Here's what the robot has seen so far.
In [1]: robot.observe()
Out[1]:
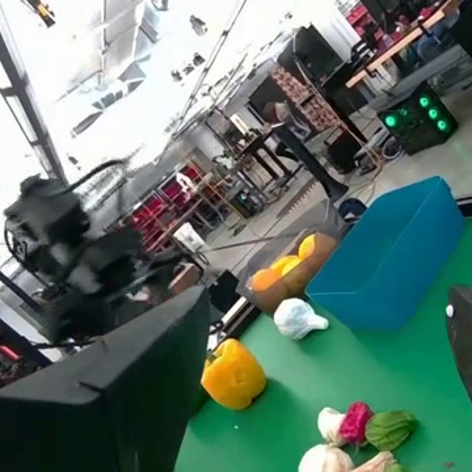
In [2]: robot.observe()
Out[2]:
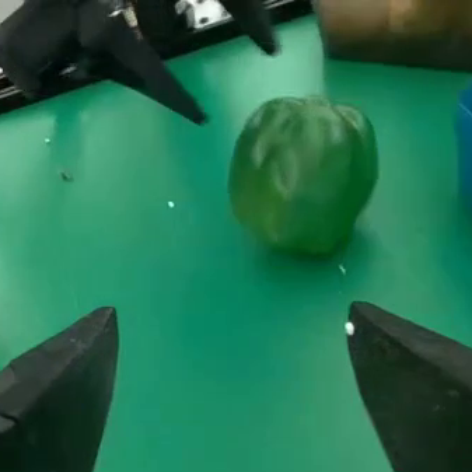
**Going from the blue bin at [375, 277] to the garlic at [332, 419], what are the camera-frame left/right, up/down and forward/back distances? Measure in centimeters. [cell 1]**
Left by 4.9 centimetres, down by 11.6 centimetres and back by 5.8 centimetres.

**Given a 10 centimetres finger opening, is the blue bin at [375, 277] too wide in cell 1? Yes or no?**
Yes.

